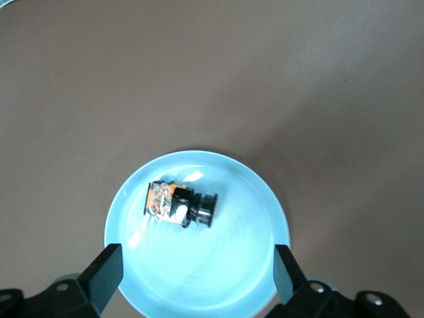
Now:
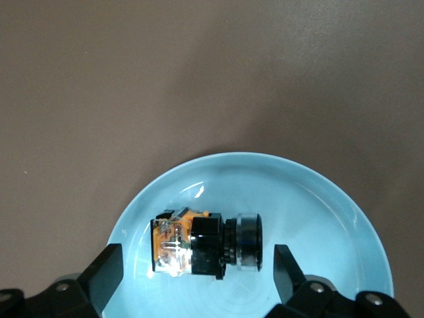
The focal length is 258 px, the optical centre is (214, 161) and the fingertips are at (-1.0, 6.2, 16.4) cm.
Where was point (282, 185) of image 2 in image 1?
[236, 178]
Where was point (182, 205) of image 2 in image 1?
[170, 178]
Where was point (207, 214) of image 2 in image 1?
[185, 187]
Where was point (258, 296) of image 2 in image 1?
[206, 243]
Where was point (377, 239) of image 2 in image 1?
[284, 220]
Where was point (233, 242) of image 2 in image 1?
[197, 207]
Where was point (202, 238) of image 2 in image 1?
[178, 200]
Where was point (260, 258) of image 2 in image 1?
[210, 220]
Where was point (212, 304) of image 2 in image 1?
[178, 243]
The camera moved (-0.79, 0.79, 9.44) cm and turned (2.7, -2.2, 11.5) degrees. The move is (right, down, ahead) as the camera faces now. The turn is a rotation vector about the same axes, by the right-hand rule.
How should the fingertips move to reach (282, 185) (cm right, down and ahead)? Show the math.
Match in image 1: (236, 178)
Lens distortion: small
Without the rotation = (236, 178) rotated by (-2.7, 2.2, -11.5) degrees = (250, 185)
Shift in x = 250 - 282 = -32 px
Pixels from centre = 250 - 214 = 36 px
Depth = (focal length * move right - pixels from centre * move ahead) / shift = (258 * (-0.79) - 36 * 9.44) / (-32) = (-203.82 - 339.84) / (-32) = -543.66 / (-32) = 17.0 cm
Right of the camera = (x - centre x) * depth / focal length = (282 - 214) * 17.0 / 258 = 4.5 cm
Down from the camera = (y - centre y) * depth / focal length = (185 - 161) * 17.0 / 258 = 1.6 cm
Offset = (right, down, depth) - fingertips = (4.5, 1.6, 17.0) - (-1.0, 6.2, 16.4) = (5.5, -4.6, 0.6) cm
Between the fingers? no
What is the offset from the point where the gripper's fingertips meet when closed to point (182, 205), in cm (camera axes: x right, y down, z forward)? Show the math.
Match in image 1: (170, 178)
Lens distortion: small
Without the rotation = (170, 178) rotated by (-2.7, 2.2, -11.5) degrees = (185, 198)
Shift in y = 198 - 205 = -7 px, too small to triangulate
Depth by eye ≈ 16.9 cm
Right of the camera = (x - centre x) * depth / focal length = (182 - 214) * 16.9 / 258 = -2.1 cm
Down from the camera = (y - centre y) * depth / focal length = (205 - 161) * 16.9 / 258 = 2.9 cm
Offset = (right, down, depth) - fingertips = (-2.1, 2.9, 16.9) - (-1.0, 6.2, 16.4) = (-1.1, -3.3, 0.5) cm
Between the fingers? no
